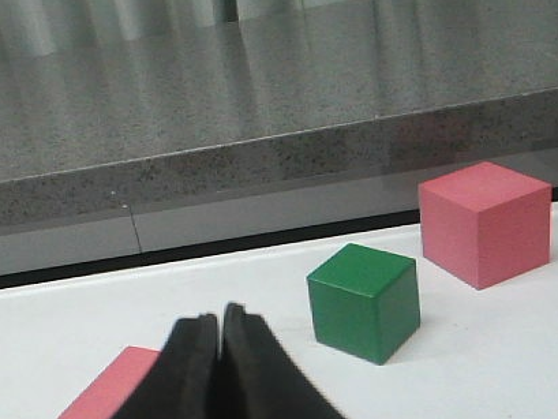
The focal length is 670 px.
> How much farther than pixel x=336, y=360 is pixel x=340, y=115 from the camera?
127 millimeters.
> Do you think pixel x=236, y=126 or pixel x=459, y=389 is closer to the camera?
Pixel x=459, y=389.
> i need the depth for pixel x=505, y=284
470 millimeters.
> Pixel x=505, y=284 is how far from pixel x=459, y=389?
111 millimeters.
> Is pixel x=67, y=210 in excess of 200 millimeters from the lens? (Y/N)
Y.
> Report the depth value at pixel x=461, y=120.
530 millimeters.
> Not the pixel distance, the real one: how far is pixel x=236, y=126 from pixel x=336, y=360?
229 millimeters.
